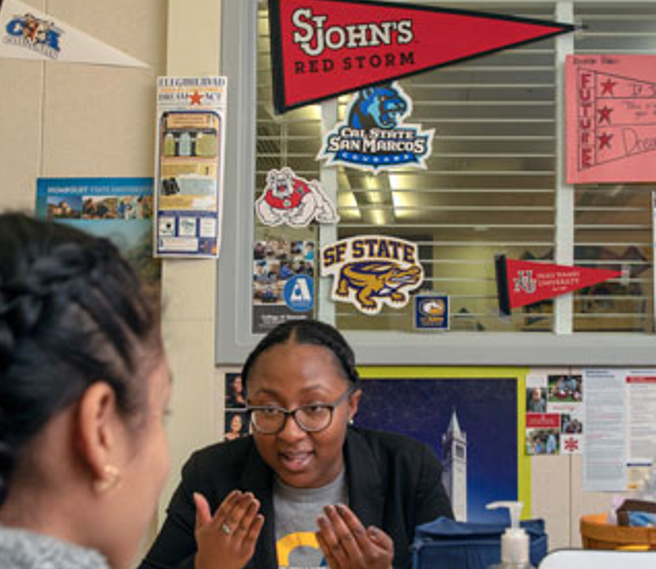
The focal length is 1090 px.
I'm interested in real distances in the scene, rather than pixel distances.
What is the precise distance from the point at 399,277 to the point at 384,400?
0.33 m

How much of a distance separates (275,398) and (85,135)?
111 centimetres

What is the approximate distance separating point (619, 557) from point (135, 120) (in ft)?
6.34

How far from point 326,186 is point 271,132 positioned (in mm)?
208

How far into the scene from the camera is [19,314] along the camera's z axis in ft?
2.42

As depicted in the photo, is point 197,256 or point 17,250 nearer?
point 17,250

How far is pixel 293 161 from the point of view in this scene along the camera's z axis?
9.48 feet

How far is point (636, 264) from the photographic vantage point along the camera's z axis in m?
2.81

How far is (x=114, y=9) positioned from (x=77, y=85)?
0.22m

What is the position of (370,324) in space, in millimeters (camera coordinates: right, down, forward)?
(110, 106, 2830)

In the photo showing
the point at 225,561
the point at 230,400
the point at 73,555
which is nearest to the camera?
the point at 73,555

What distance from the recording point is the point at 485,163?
288cm

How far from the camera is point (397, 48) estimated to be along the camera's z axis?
9.50ft

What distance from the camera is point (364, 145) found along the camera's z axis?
9.44 ft

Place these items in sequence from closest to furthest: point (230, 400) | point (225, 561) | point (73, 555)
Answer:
point (73, 555)
point (225, 561)
point (230, 400)

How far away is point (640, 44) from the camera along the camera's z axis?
287 centimetres

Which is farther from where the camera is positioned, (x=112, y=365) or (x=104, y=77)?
(x=104, y=77)

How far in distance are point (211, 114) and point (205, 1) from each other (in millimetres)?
310

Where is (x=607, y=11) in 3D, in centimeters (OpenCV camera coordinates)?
(74, -72, 289)

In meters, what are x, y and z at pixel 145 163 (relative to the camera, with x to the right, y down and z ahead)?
(-0.47, -0.31, 2.82)

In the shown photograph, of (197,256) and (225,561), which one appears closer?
(225,561)

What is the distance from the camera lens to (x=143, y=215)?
110 inches

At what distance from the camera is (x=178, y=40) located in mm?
2823
